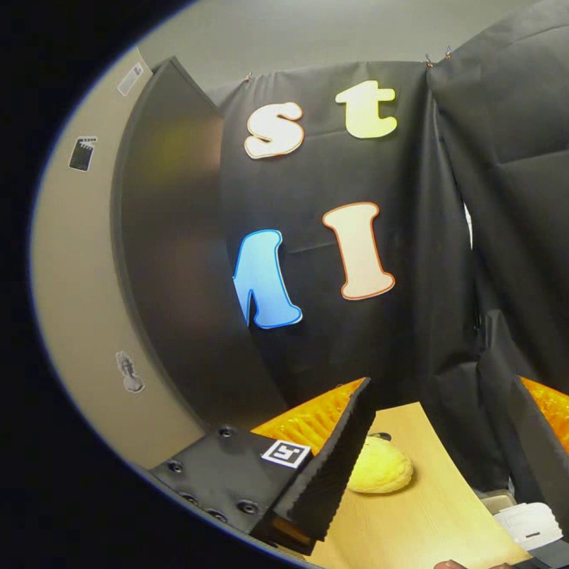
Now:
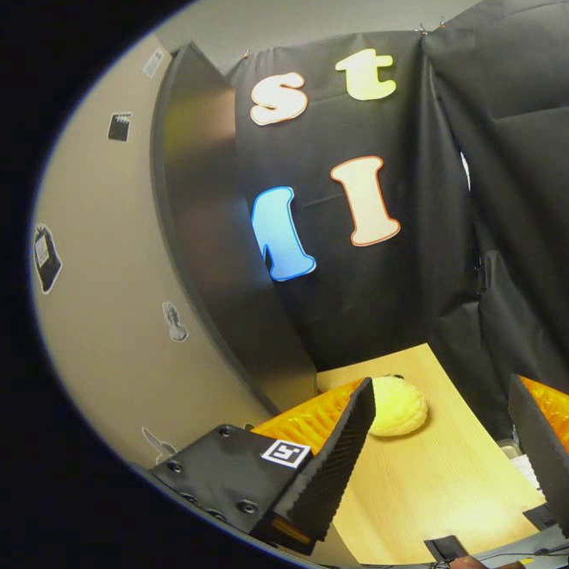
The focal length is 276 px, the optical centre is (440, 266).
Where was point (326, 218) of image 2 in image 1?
[315, 267]
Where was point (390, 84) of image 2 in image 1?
[391, 122]
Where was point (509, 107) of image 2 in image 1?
[516, 149]
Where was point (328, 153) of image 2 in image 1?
[322, 194]
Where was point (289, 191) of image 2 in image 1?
[277, 235]
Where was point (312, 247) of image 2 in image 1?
[299, 297]
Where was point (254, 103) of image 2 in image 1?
[249, 134]
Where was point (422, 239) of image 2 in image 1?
[419, 294]
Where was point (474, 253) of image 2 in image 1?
[474, 311]
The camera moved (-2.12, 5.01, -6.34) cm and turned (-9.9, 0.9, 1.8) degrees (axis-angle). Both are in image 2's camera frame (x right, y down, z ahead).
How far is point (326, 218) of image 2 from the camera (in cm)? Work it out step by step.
Same point in image 1: (315, 267)
Lens distortion: too large to triangulate
Depth ≈ 79.6 cm
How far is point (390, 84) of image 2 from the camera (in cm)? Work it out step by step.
Same point in image 1: (391, 122)
Lens distortion: too large to triangulate
Depth ≈ 78.8 cm
